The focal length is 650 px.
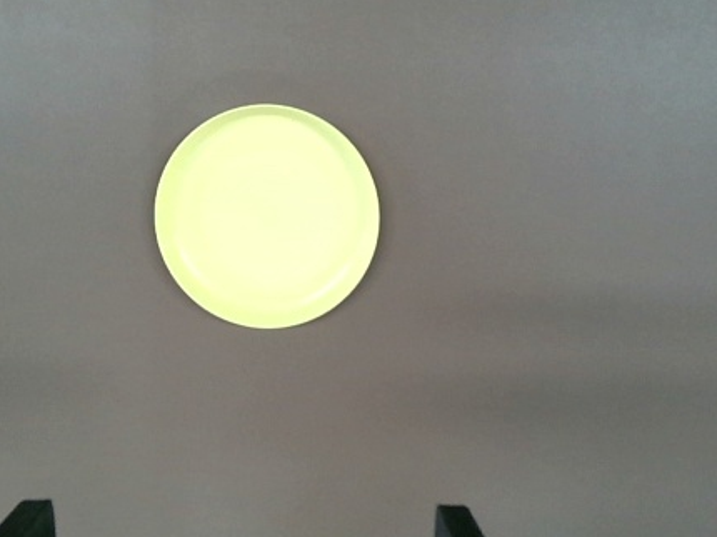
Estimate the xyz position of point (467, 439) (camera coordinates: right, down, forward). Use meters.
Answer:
(0.099, 0.157, 0.601)

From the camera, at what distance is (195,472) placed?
0.589 meters

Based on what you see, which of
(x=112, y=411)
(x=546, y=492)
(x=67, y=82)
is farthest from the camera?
(x=546, y=492)

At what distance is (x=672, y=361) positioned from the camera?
599mm

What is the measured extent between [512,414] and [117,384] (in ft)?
1.184

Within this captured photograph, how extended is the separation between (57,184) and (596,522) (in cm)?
58.2

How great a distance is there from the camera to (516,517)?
2.037 ft

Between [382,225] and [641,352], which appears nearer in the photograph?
[382,225]

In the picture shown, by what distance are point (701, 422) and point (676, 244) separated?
0.170 metres

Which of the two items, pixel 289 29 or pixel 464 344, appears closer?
pixel 289 29

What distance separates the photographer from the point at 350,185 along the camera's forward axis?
541 millimetres

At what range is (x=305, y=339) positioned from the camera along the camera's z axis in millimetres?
571

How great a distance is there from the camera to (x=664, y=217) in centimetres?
57.2

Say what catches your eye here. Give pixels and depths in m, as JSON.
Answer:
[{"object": "yellow plate", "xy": [267, 217], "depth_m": 0.542}]

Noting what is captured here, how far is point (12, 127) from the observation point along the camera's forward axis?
51.5cm

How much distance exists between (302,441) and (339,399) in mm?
53

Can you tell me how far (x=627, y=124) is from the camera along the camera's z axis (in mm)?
554

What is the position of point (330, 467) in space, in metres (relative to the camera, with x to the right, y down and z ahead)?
(-0.026, 0.186, 0.597)
